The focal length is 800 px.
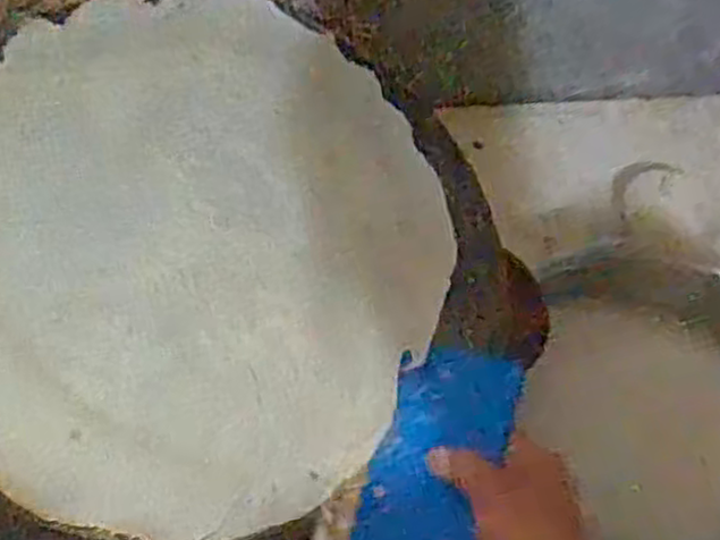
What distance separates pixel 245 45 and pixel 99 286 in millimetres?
265

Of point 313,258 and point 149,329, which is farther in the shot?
point 313,258

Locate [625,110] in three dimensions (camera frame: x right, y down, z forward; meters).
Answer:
(0.317, -0.198, 1.142)

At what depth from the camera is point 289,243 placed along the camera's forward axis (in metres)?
0.61

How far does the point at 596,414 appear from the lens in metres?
0.93

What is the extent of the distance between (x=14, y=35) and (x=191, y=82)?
16.3 cm

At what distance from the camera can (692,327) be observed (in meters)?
0.89

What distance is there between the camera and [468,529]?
51.3 cm

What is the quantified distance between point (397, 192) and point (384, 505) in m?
0.24

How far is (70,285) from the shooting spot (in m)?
0.56

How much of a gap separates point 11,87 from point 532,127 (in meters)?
0.69

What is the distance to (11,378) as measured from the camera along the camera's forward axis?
517 mm

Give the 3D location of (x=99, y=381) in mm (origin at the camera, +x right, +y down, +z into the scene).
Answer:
(-180, 77, 530)

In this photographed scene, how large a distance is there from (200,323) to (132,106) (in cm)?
20.8

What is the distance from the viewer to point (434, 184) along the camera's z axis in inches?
25.51

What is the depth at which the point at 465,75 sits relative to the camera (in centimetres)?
102.8

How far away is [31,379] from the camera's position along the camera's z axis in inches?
20.48

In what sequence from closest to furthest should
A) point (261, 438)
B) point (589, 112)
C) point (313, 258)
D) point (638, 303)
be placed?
point (261, 438), point (313, 258), point (638, 303), point (589, 112)

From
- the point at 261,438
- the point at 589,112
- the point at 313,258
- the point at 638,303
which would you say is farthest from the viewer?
the point at 589,112

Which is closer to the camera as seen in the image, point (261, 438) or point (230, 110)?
point (261, 438)

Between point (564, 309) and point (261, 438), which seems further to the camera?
point (564, 309)

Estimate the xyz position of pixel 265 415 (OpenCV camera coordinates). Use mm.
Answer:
(-66, 100, 547)

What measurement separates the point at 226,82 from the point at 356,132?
0.391ft
